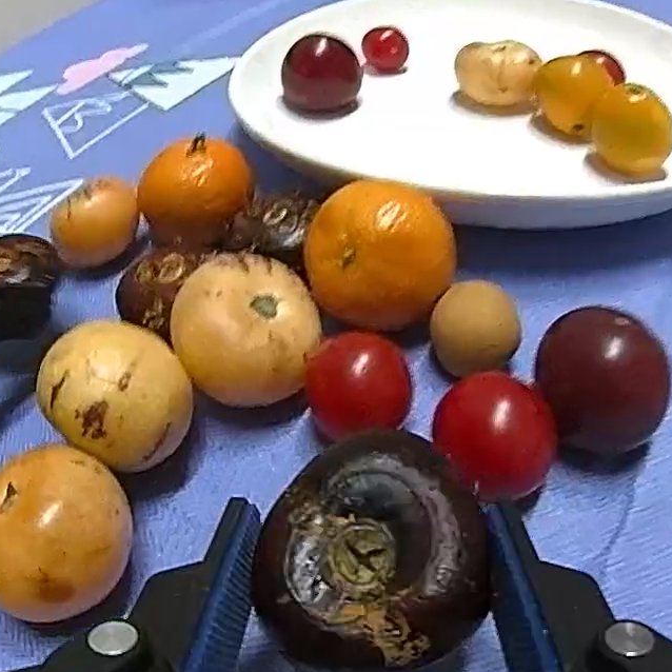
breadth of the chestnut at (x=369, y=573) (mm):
40
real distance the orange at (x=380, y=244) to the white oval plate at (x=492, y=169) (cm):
10.4
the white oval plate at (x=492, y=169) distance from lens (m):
0.263
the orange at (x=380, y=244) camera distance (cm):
18.4
